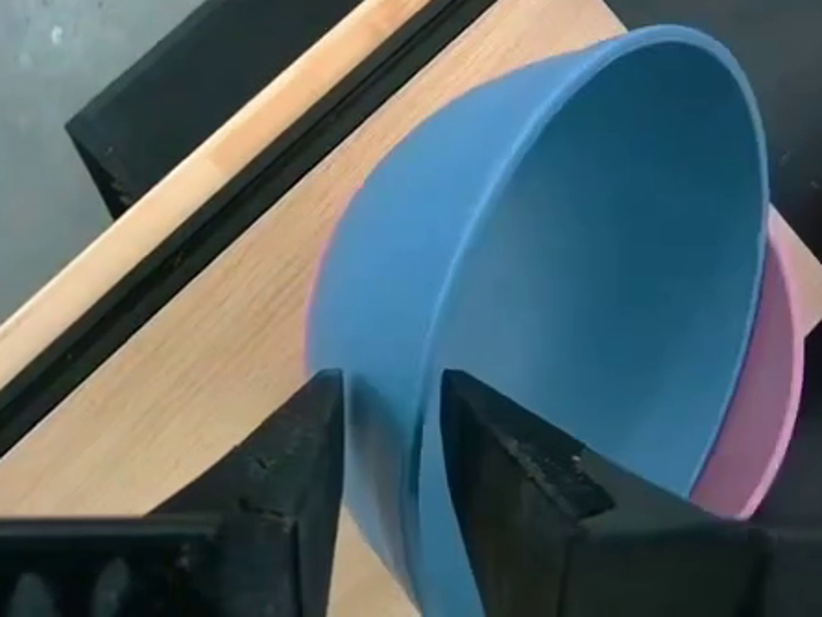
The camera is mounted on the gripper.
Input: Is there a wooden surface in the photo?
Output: Yes, there is.
Input: Where does the pink bowl near (x=782, y=387) sit laterally compared with the fingertips?
Output: 125 mm right
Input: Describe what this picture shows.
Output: A black gripper has its two jaws on either side of the rim of a tilted blue bowl, with a pink bowl beneath it on a light wooden surface.
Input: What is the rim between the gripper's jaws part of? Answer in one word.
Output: Bowl
